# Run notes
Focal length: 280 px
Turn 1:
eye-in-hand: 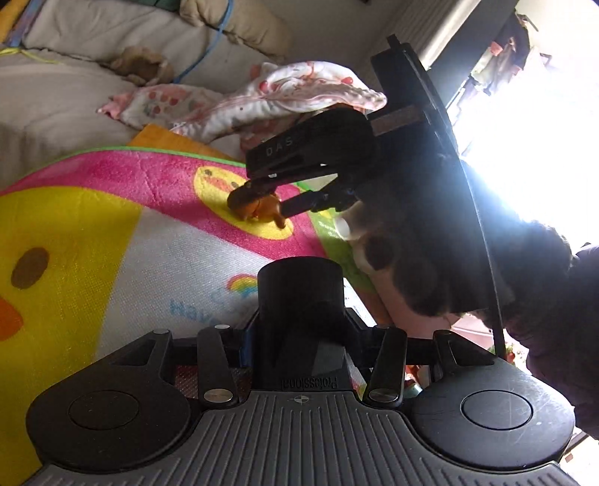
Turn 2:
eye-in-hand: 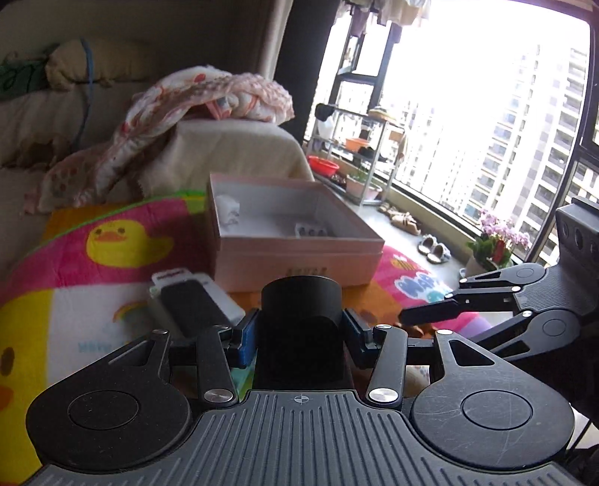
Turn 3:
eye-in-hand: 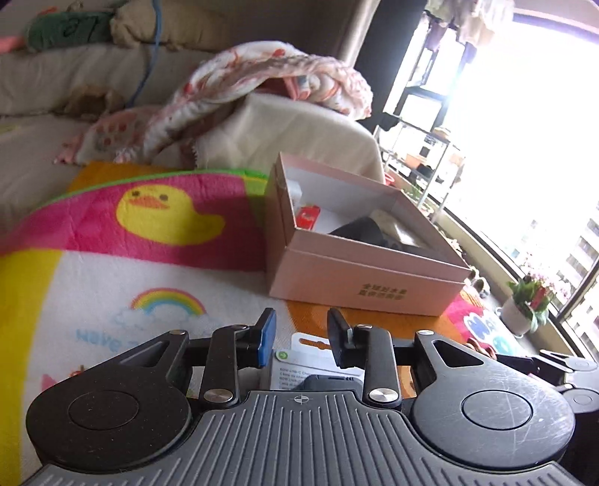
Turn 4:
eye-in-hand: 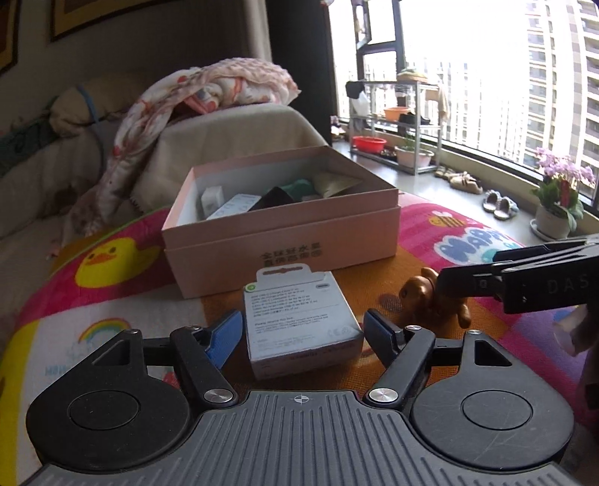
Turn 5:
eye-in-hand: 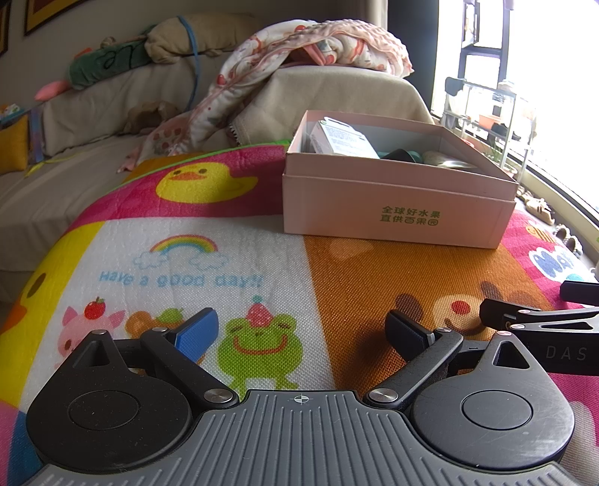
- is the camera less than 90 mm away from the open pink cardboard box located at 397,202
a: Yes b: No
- b
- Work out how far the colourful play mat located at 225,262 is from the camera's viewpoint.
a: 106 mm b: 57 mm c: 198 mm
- c
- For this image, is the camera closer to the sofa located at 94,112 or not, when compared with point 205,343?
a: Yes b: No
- b
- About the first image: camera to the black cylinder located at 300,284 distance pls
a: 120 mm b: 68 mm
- a
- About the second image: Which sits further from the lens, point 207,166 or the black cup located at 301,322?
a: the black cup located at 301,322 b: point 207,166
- b
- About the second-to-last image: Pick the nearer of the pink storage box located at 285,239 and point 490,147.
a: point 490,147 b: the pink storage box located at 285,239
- b
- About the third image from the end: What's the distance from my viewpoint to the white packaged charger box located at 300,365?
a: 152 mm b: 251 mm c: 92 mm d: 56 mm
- a
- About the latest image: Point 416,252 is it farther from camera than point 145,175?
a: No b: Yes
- a
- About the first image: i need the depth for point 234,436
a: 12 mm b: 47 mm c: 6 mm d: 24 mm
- b
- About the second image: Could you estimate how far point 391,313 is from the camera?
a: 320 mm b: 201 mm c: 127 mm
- a
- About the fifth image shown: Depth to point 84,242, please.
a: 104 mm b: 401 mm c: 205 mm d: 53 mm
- c
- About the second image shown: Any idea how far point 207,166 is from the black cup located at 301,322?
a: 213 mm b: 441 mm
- b
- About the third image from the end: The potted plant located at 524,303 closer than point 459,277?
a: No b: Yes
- a
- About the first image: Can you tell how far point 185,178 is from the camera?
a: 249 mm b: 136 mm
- a
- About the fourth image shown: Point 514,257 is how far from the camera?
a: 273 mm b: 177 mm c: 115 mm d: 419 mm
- b
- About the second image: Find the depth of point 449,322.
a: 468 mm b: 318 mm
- b
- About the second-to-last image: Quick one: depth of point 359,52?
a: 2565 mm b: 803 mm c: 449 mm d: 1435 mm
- a
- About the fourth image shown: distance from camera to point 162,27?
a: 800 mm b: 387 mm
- a
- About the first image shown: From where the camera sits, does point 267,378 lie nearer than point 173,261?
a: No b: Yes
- b
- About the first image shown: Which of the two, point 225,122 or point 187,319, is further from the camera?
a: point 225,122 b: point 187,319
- a
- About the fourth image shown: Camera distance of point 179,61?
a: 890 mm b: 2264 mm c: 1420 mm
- a
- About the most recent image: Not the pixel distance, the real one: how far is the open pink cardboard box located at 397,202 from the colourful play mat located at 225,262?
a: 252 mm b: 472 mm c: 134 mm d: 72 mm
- c
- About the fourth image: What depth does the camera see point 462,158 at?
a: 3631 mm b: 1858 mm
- b
